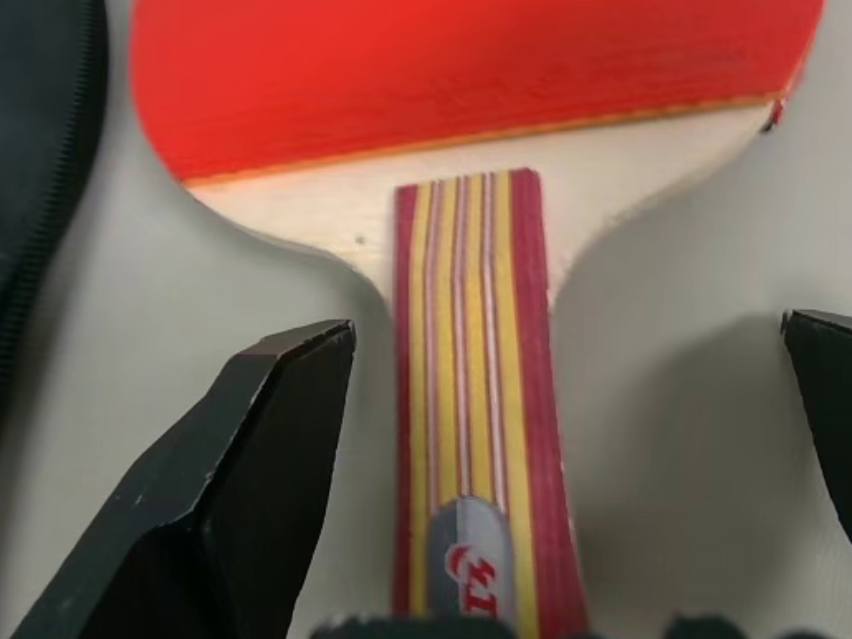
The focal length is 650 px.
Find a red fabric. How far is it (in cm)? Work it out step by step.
Location: (555, 38)
Opposite edges: (134, 22), (816, 22)
Apparent size = 816 - 134 = 682 px
Real size ≈ 13.3 cm
Distance from the camera = focal length · real size / apparent size = 650 · 13.3 / 682 = 12.7 cm
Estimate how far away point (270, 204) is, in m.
0.118
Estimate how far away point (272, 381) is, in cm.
7.3
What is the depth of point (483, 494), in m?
0.085
